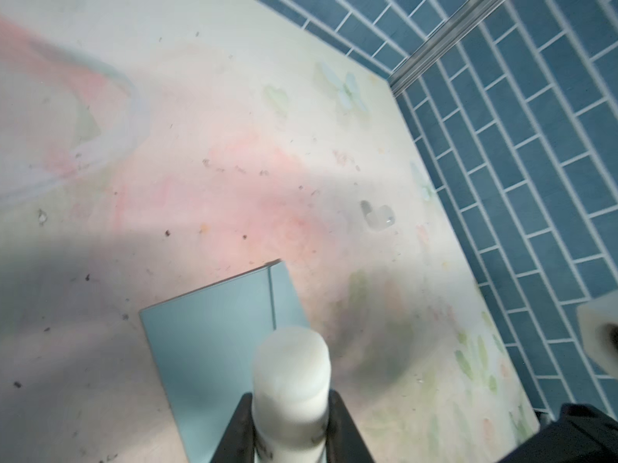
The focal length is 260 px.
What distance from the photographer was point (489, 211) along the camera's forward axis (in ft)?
1.89

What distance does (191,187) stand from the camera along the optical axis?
191 mm

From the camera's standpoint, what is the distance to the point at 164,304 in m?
0.15

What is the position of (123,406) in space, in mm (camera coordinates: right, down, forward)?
(-93, 81, 116)

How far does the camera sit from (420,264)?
40.1cm

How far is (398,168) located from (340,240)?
10.26 inches

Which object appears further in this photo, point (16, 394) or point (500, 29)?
point (500, 29)

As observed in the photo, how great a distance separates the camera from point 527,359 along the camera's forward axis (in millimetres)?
547

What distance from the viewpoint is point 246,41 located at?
1.032 feet

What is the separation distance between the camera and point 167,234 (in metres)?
0.16

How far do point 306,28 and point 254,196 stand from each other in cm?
37.6

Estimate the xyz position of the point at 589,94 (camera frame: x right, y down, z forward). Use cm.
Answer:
(44.8, -20.4, 48.0)

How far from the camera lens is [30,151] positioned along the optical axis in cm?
13.3

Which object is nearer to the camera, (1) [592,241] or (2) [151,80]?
(2) [151,80]

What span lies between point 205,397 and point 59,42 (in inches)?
9.17

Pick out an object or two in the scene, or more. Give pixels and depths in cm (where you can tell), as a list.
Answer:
- small clear blob (379,216)
- white glue stick (290,373): 6.6 cm

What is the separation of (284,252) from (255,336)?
7.3 cm
